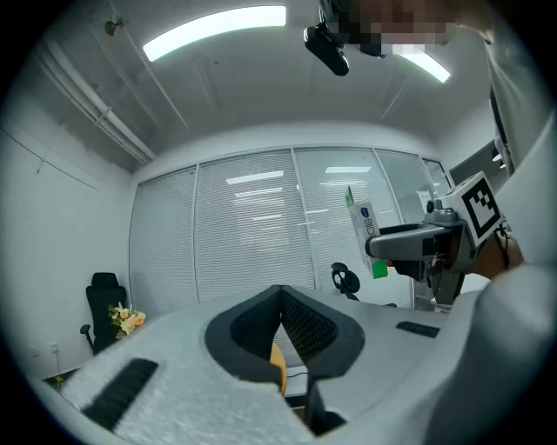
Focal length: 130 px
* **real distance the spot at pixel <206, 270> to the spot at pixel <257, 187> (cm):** 93.8
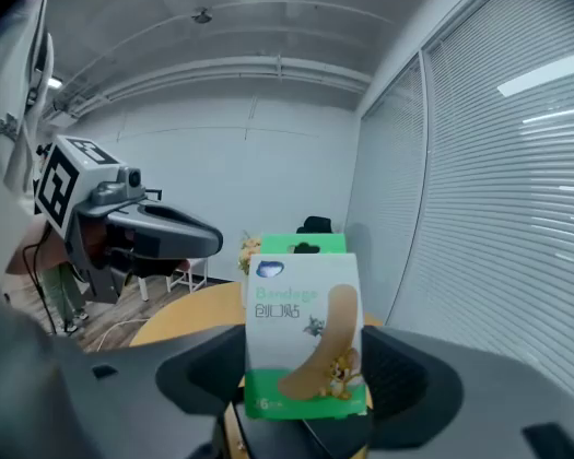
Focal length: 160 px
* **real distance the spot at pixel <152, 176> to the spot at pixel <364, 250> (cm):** 292.7
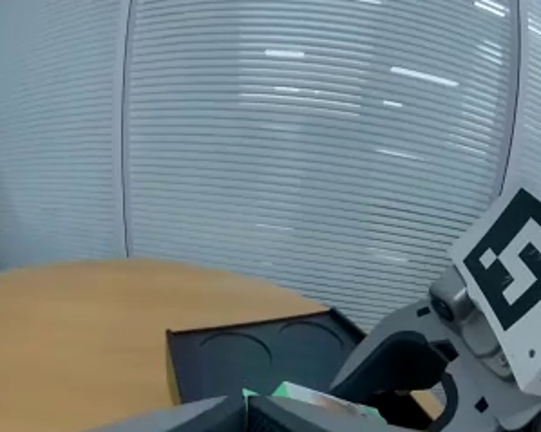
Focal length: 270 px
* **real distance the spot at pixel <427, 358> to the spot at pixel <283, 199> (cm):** 60.4
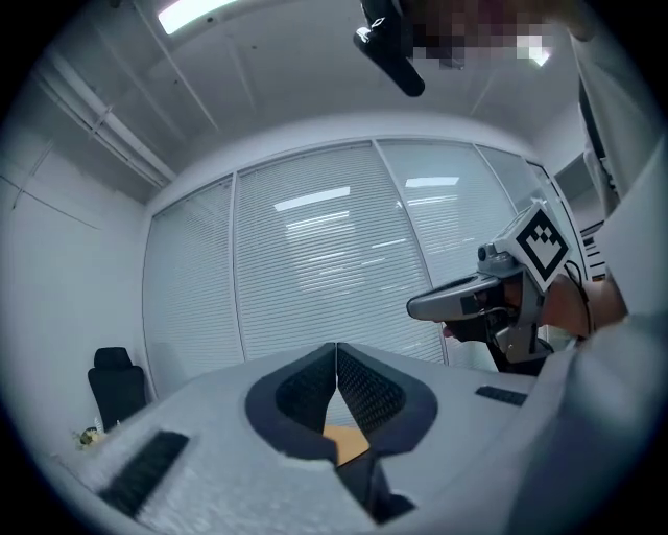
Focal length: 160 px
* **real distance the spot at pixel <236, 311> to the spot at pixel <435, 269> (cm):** 115.7
